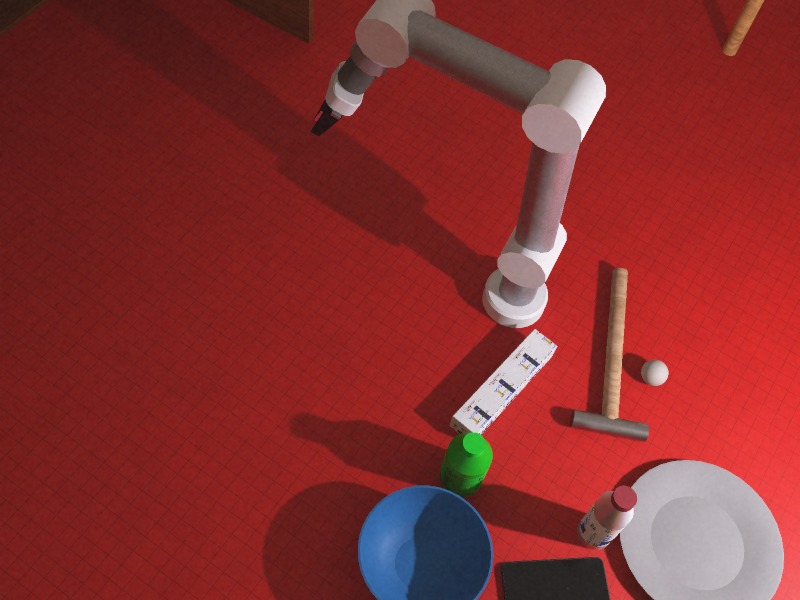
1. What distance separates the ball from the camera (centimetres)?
The ball sits about 140 centimeters away.
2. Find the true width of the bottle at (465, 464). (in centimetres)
About 6 centimeters across.
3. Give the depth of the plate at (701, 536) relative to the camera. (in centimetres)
131 centimeters or so.
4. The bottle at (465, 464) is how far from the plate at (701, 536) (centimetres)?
I'd say 36 centimeters.
